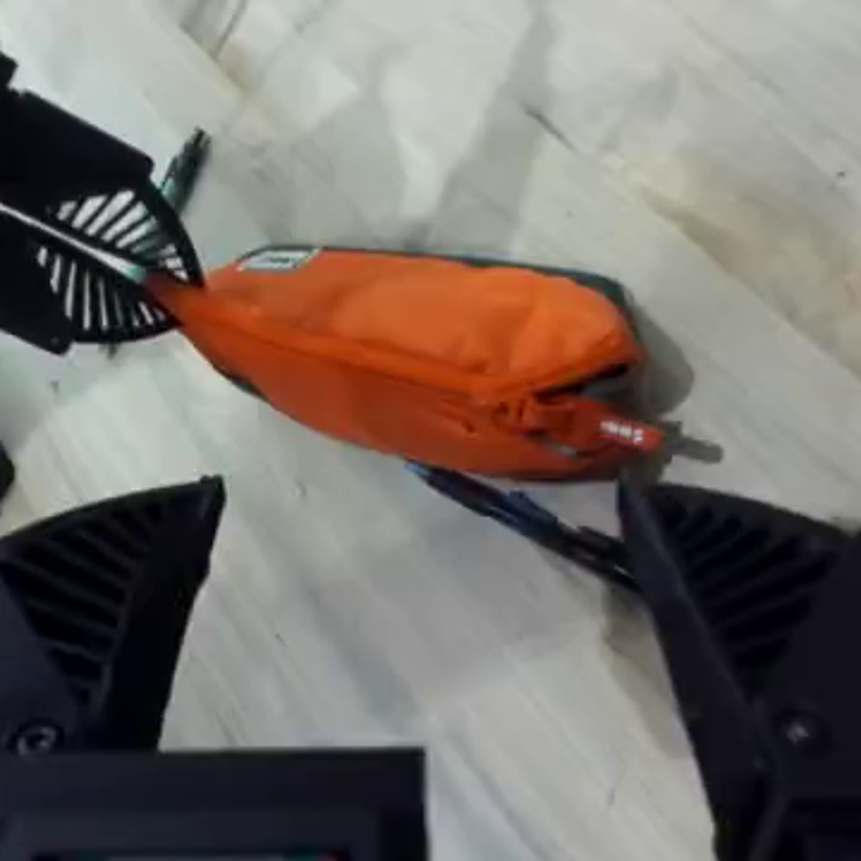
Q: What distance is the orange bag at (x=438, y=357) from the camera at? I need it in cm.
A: I'd say 31.2cm.
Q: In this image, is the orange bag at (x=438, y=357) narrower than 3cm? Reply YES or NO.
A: NO.
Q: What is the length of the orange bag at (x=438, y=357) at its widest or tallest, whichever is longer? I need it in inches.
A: 7.3in or so.
